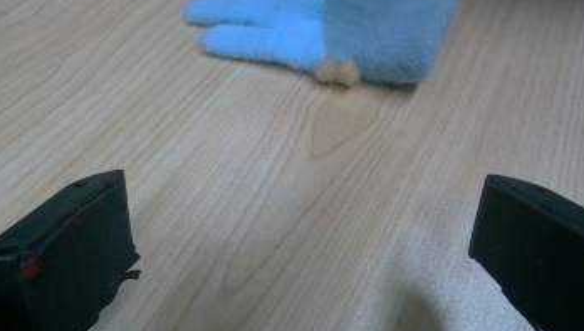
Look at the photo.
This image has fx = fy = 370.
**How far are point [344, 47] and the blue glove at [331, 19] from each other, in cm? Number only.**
2.0

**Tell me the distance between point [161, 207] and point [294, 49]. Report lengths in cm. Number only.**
9.0

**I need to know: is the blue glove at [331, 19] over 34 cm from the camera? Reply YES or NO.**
NO

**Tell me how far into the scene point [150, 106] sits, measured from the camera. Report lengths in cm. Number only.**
15.3

